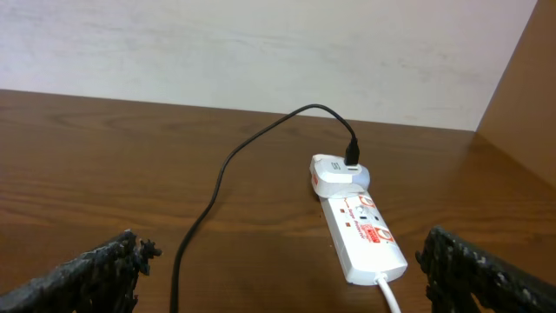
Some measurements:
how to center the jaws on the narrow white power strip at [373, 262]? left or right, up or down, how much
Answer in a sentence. The horizontal and vertical correction to target the narrow white power strip at [373, 262] is 0.095 meters to the right and 0.137 meters down.
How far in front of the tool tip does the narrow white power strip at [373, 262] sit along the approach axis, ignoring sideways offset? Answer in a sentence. To be level with the narrow white power strip at [373, 262], the gripper must still advance 0.135 meters.
